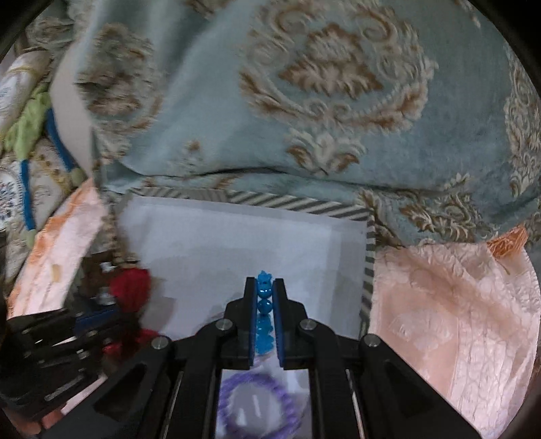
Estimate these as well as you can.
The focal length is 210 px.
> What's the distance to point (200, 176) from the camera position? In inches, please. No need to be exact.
around 10in
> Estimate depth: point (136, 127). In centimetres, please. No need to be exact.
around 25cm
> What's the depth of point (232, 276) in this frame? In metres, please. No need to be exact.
around 0.19m
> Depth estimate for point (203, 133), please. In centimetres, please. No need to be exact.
around 23cm
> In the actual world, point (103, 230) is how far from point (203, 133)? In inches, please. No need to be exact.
around 7in
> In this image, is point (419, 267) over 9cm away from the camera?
yes
